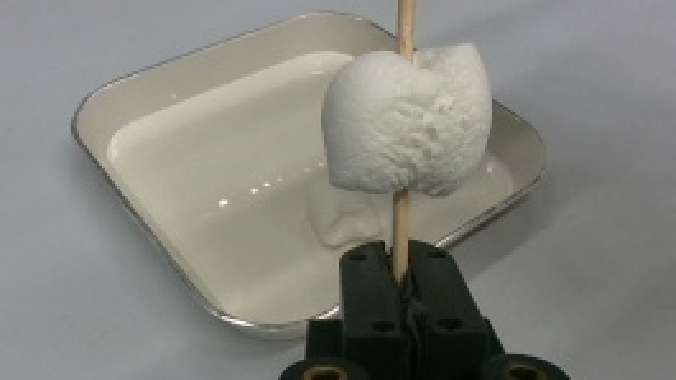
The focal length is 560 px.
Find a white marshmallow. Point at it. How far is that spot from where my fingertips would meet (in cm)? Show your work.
Where the fingertips would meet: pixel (386, 307), depth ~ 11.4 cm
White marshmallow: pixel (409, 121), depth ~ 9.9 cm
Forward = object depth - fingertip depth = 9.9 - 11.4 = -1.5 cm
Right of the fingertips ~ 0.3 cm
Down from the fingertips ~ -3.4 cm
Distance = sqrt(forward**2 + right**2 + down**2) = sqrt((-1.5)**2 + 0.3**2 + (-3.4)**2) = 3.7 cm
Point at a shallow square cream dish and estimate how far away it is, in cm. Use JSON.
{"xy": [182, 100], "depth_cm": 25.6}
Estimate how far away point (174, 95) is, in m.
0.253
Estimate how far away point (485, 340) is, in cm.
7.6
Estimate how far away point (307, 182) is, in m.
0.227
